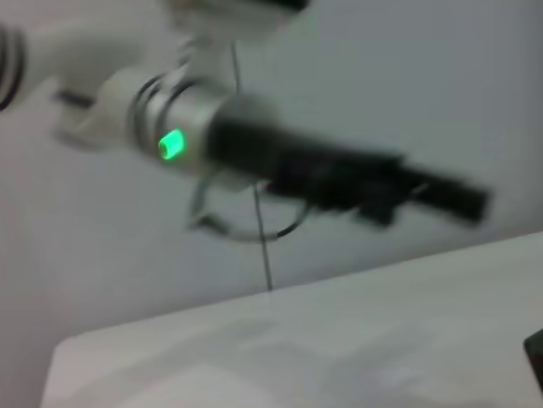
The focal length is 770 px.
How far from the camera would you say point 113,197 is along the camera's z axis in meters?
0.811

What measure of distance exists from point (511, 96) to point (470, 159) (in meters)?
0.090

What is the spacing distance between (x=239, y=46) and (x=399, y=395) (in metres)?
0.420

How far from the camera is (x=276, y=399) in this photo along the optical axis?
1.899 ft

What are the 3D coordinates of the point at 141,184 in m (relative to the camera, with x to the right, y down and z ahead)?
(-0.135, -0.020, 0.816)

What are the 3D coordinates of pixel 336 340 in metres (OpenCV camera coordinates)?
(0.057, 0.120, 0.678)

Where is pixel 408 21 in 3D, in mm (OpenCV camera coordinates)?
(153, -206, 858)

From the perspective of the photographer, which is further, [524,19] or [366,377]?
[524,19]

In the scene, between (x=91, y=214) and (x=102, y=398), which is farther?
(x=91, y=214)

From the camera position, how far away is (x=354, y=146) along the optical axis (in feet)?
2.833

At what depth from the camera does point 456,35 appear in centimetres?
87.6

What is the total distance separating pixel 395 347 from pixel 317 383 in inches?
3.35

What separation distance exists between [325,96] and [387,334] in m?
0.294

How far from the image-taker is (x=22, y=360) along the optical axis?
818 mm

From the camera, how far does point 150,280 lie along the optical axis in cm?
83.6

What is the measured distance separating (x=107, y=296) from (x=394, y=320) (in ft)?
1.008

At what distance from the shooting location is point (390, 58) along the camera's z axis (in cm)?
86.0

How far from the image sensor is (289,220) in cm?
86.4

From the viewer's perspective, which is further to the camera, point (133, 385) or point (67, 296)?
point (67, 296)

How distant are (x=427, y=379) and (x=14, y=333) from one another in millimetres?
443

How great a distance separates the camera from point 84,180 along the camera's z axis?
80.1 cm
